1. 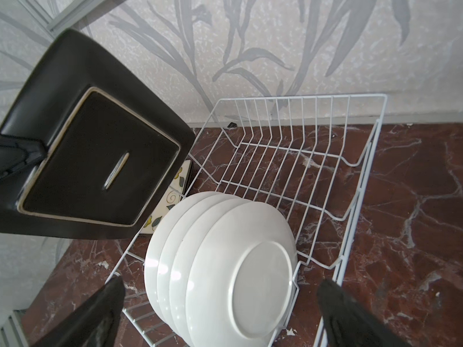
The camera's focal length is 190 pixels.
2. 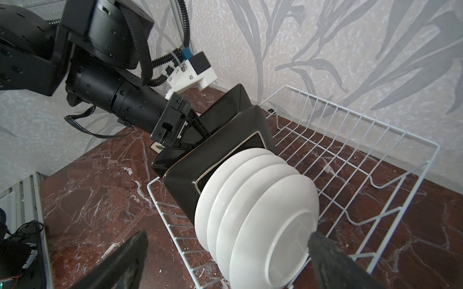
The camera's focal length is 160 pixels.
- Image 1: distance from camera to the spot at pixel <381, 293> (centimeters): 28.9
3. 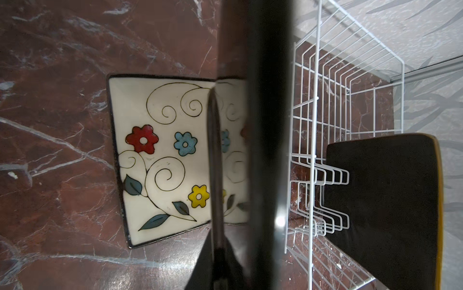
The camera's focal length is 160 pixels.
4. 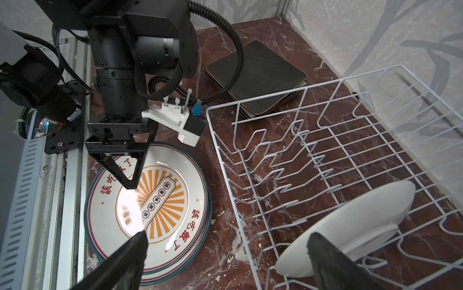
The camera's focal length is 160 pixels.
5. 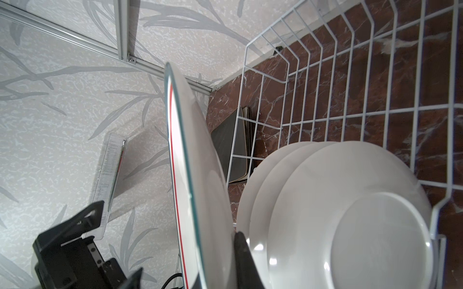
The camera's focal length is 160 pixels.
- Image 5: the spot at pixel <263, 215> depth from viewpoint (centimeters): 16.8
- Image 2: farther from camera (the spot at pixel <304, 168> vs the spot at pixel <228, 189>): spot at pixel <304, 168>
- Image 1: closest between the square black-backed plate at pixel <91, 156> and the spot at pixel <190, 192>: square black-backed plate at pixel <91, 156>
